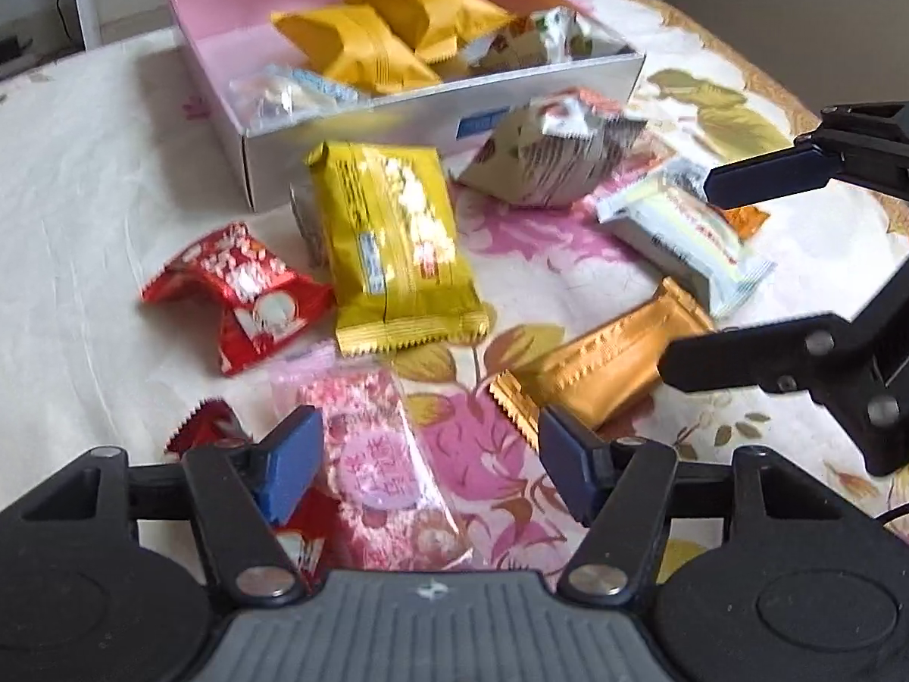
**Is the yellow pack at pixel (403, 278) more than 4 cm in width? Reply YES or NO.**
YES

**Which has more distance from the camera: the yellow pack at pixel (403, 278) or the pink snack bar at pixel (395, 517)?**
The yellow pack sits farther back.

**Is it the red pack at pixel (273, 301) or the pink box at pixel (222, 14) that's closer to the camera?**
The red pack, I think.

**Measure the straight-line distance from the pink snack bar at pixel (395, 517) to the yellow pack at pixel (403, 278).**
About 8.9 cm apart.

